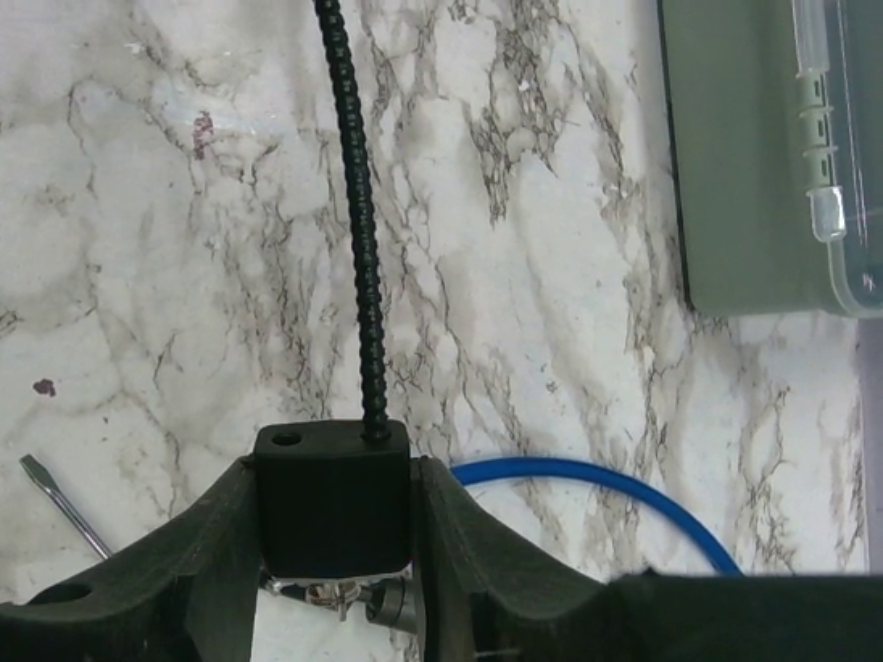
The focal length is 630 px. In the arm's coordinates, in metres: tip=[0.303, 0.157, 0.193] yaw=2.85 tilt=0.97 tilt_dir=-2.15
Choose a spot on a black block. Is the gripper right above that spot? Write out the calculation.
Black block: at (332, 490)
Where the gripper would land: (347, 473)
Gap right in the image ≈ -0.006 m
Gap up in the image ≈ -0.003 m
Image right, in the arm's axes = (cos(yaw), sin(yaw)) = (cos(2.85), sin(2.85)) = (-0.958, 0.287)
Image up, in the arm's axes = (-sin(yaw), cos(yaw)) = (-0.287, -0.958)
Move = gap right × image right + gap up × image up = -0.006 × (-0.958, 0.287) + (-0.003) × (-0.287, -0.958) = (0.007, 0.001) m
Goal = tip + move = (0.303, 0.157) + (0.007, 0.001) = (0.310, 0.158) m
Length of the move = √(0.007² + 0.001²) = 0.007 m
Lined up (within 0.02 m)? 0.007 < 0.02, so yes
